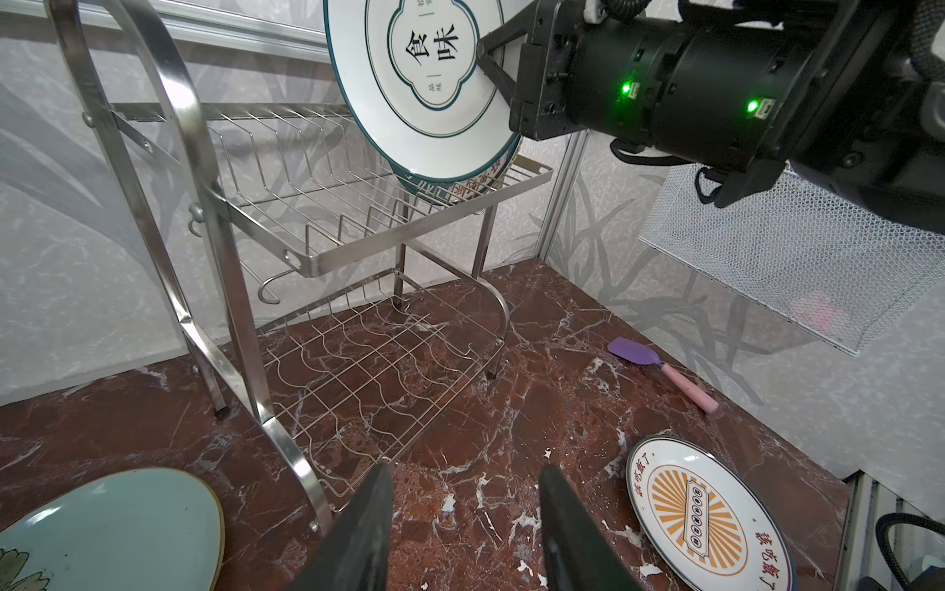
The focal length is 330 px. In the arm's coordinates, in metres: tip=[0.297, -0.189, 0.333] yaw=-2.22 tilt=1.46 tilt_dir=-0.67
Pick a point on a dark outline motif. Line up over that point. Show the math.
Dark outline motif: pixel (425, 86)
Where the gripper would land: below the image
Error right in the image ≈ -0.052 m
Error up in the image ≈ 0.298 m
Image right, in the arm's axes = (cos(yaw), sin(yaw)) = (cos(-2.22), sin(-2.22)) = (-0.605, -0.797)
Image up, in the arm's axes = (-sin(yaw), cos(yaw)) = (0.797, -0.605)
Move = error right × image right + error up × image up = -0.052 × (-0.605, -0.797) + 0.298 × (0.797, -0.605) = (0.269, -0.139) m
Goal = tip + move = (0.297, -0.189) + (0.269, -0.139) = (0.566, -0.328) m
Length of the move = √(0.269² + (-0.139)²) = 0.303 m
Lined up before moving (within 0.02 m)? 0.303 ≥ 0.02, so no
